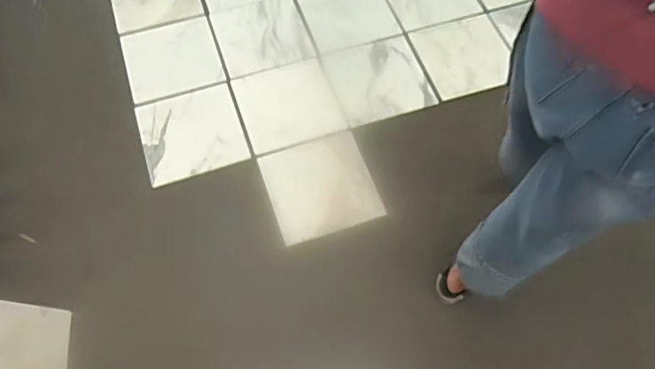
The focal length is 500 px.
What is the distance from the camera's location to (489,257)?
114.7 cm

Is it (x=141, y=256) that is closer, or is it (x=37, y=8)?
(x=141, y=256)

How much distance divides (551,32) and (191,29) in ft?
4.272

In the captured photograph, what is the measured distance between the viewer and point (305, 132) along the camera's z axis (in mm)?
1494

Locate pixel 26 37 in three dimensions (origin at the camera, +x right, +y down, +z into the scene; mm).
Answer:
(-940, -457, 1597)

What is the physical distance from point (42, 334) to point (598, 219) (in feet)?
3.968

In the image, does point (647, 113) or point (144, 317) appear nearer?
point (647, 113)

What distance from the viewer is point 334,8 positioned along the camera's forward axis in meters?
1.738

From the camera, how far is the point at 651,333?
1506 mm

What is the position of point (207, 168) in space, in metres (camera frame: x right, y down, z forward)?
(-0.345, -0.044, 1.457)

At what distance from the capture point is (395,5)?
1.744m

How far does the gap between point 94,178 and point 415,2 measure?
1190 mm

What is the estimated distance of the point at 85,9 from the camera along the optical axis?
166.9 centimetres

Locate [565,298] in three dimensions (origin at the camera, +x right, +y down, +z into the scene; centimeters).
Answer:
(76.5, 36.6, 158.7)

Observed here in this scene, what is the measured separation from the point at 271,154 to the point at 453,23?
31.04 inches

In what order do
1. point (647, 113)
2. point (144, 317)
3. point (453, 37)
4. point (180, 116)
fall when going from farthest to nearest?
point (453, 37) → point (180, 116) → point (144, 317) → point (647, 113)

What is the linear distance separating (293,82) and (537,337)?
116.7 centimetres

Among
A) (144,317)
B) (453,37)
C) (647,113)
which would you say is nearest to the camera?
(647,113)

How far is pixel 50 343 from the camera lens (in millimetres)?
1203

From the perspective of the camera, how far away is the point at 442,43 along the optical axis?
5.548 feet

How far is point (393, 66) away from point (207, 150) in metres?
0.652

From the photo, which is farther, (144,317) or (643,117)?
(144,317)

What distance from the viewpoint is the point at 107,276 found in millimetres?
1411
